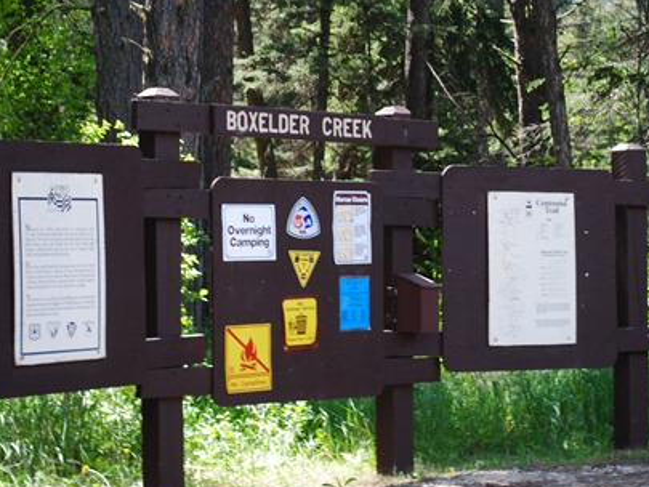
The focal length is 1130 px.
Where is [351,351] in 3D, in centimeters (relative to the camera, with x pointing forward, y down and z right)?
(736, 70, 18)

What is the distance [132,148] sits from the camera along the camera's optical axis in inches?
258

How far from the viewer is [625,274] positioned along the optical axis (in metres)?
8.37

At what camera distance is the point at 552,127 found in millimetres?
17345

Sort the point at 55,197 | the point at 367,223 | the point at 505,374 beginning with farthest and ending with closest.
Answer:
1. the point at 505,374
2. the point at 367,223
3. the point at 55,197

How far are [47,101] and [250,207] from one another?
10.5 metres

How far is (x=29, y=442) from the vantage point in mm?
7702

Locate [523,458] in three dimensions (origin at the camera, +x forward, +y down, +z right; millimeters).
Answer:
(8028, 1534, 1415)

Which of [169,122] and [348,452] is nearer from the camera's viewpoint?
[169,122]

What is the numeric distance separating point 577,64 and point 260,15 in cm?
1338

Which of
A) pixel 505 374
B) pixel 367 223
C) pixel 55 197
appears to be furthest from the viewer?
pixel 505 374

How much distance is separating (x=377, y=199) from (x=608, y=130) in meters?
11.8

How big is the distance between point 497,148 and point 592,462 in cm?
1750

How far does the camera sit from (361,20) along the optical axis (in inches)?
882

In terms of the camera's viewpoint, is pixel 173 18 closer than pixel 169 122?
No

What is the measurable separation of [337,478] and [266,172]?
58.4 feet

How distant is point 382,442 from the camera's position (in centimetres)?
761

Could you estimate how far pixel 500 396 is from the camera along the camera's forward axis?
29.3ft

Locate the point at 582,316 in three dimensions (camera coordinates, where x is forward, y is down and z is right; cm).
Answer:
(811, 53, 186)

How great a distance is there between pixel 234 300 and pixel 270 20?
63.2 ft

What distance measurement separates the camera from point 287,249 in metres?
7.15

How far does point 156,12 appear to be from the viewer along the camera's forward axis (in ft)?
33.3

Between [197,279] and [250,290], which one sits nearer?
[250,290]
